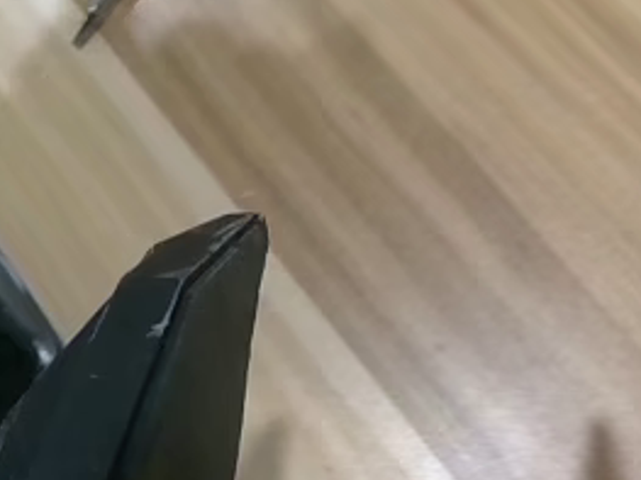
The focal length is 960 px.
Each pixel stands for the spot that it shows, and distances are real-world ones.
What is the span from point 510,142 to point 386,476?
3.65 inches

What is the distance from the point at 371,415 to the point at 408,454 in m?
0.013

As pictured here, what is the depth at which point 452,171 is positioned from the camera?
0.255 m

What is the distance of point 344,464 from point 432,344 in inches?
1.39

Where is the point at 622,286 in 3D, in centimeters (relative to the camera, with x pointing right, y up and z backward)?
(7.7, -1.2, -24.0)

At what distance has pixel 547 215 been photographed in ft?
0.815

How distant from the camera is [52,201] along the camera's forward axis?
263 millimetres

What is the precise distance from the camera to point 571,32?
266mm

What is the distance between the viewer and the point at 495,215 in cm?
25.0

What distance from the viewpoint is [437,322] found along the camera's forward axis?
242mm

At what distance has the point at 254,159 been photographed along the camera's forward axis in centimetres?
26.2

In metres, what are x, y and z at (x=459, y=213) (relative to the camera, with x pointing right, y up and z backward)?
(0.037, 0.007, -0.251)

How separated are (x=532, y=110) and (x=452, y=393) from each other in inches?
3.17

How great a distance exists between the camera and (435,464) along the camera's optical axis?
23.1 centimetres

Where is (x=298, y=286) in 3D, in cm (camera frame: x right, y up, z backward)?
(-0.5, -1.1, -24.9)

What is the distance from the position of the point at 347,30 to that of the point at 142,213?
7.5 cm

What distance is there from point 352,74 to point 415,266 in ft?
0.193

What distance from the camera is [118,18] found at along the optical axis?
0.281m
